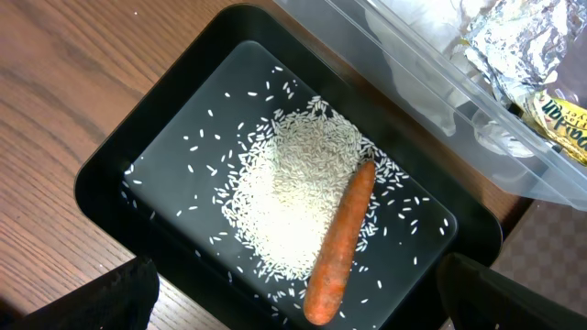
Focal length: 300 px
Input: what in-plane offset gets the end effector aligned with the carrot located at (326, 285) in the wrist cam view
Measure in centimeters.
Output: 2.4 right; 10.7 down
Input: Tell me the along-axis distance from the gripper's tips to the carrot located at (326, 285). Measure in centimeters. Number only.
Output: 9.0
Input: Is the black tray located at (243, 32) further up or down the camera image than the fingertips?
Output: up
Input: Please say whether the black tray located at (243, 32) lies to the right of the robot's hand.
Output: no
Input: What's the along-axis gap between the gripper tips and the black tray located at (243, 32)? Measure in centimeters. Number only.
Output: 18.4
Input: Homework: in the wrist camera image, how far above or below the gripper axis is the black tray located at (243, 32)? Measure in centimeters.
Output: 6.4 up
